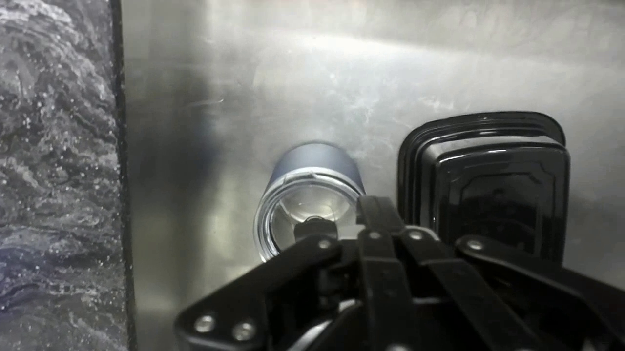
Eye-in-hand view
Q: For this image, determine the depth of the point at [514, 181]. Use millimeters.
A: About 306 mm.
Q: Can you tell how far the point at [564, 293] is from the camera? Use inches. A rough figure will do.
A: About 4 in.
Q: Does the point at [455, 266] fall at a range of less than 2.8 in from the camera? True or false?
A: False.
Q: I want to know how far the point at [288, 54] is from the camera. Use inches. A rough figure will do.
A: About 13 in.
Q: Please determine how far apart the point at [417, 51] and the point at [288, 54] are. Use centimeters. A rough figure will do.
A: About 12 cm.
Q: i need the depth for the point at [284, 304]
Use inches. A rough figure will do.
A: About 4 in.
